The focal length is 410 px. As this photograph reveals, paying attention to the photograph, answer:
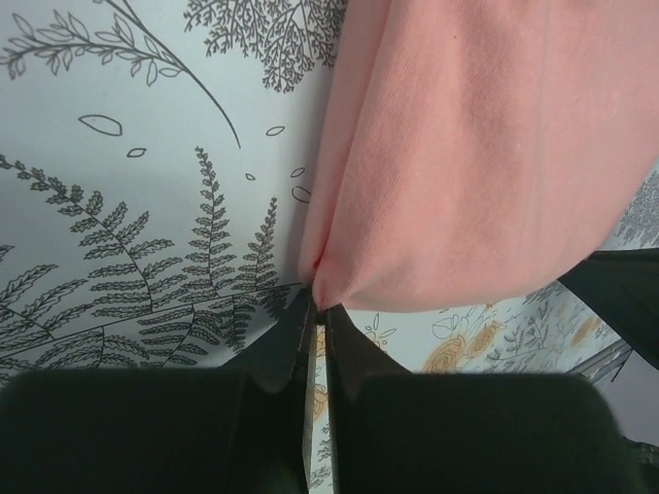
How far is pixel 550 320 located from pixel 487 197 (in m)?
0.26

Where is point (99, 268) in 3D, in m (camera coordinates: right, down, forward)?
(-0.057, 0.004, 0.102)

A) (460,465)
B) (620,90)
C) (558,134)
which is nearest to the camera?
(460,465)

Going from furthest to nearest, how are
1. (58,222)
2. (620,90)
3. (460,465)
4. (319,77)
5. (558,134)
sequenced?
(620,90) → (558,134) → (319,77) → (58,222) → (460,465)

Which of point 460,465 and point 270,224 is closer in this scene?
point 460,465

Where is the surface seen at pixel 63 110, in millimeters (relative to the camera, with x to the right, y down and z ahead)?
(-54, -29, 83)

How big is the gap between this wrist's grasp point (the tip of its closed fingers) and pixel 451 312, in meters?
0.11

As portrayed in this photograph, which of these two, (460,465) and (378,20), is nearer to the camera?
(460,465)

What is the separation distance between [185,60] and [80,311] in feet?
0.23

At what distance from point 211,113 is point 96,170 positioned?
0.099 feet

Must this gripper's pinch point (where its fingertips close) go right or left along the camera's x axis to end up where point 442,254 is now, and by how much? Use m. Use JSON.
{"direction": "right", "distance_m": 0.040}

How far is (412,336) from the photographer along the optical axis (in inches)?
8.31

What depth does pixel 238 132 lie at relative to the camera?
107 millimetres

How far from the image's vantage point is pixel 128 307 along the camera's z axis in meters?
0.11

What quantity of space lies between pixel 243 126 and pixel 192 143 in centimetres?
1.5

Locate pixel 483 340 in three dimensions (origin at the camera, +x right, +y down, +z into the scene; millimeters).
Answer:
(109, 60, 271)

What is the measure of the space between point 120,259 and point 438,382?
94mm

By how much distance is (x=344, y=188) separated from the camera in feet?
0.37

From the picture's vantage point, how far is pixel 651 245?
0.42 metres

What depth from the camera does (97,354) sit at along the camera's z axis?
112 millimetres

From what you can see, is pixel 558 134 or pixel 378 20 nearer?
pixel 378 20

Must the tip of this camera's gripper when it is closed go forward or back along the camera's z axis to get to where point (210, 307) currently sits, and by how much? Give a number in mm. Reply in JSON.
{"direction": "back", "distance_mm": 21}

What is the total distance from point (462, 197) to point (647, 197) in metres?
0.32

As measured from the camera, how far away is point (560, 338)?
382 mm

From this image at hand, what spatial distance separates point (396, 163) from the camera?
0.352ft

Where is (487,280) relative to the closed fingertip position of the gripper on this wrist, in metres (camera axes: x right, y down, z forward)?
(0.064, -0.007, 0.002)

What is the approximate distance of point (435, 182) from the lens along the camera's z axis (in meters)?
0.12
